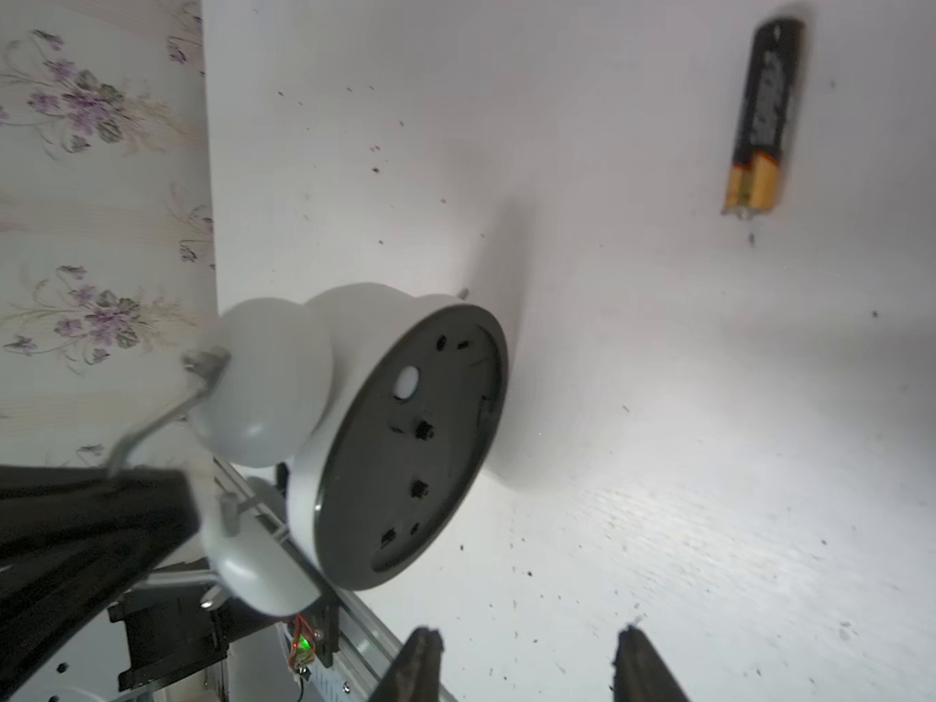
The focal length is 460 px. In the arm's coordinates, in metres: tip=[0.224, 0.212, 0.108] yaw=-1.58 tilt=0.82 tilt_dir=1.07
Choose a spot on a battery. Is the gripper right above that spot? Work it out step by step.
Battery: at (779, 38)
Spot straight below the gripper: (520, 653)
Offset right in the picture: about 0.017 m
Offset up in the picture: about 0.141 m
Picture right, in the arm's axes = (cos(yaw), sin(yaw)) = (cos(-1.58), sin(-1.58)) = (-0.009, -1.000)
Picture up, in the arm's axes = (-sin(yaw), cos(yaw)) = (1.000, -0.009)
Move = offset right * picture right + offset up * picture up = 0.017 * (-0.009, -1.000) + 0.141 * (1.000, -0.009) = (0.141, -0.018) m
Goal = tip + move = (0.224, 0.212) + (0.141, -0.018) = (0.365, 0.194) m
Length of the move = sqrt(0.141^2 + (-0.018)^2) = 0.142 m
Lined up (within 0.02 m)? 0.142 >= 0.02, so no
